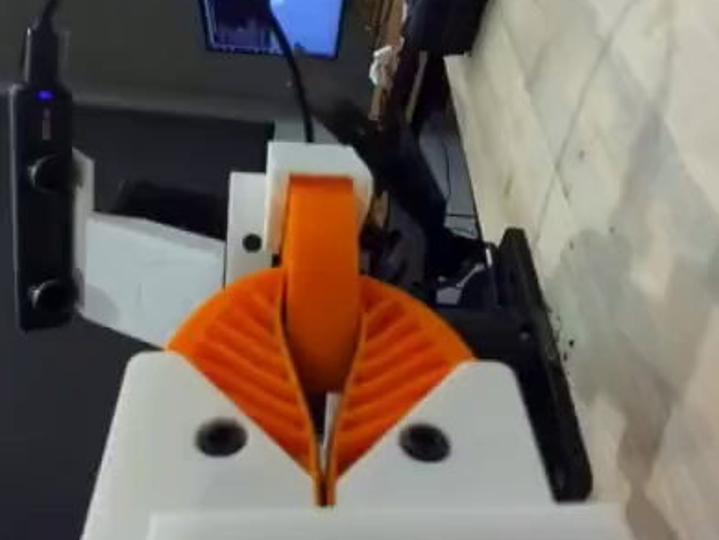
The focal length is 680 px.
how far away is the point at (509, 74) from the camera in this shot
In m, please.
0.564 m
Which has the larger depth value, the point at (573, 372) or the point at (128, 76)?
The point at (128, 76)
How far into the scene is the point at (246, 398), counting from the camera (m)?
0.121 m
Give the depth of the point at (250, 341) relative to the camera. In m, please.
0.135 m
